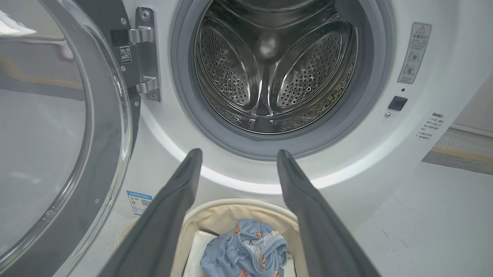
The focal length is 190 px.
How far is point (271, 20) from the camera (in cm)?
53.0
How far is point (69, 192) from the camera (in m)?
0.216
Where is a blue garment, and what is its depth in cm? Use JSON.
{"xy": [249, 249], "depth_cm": 32.0}
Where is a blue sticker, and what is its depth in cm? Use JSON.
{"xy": [139, 199], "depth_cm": 49.5}
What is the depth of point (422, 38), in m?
0.243
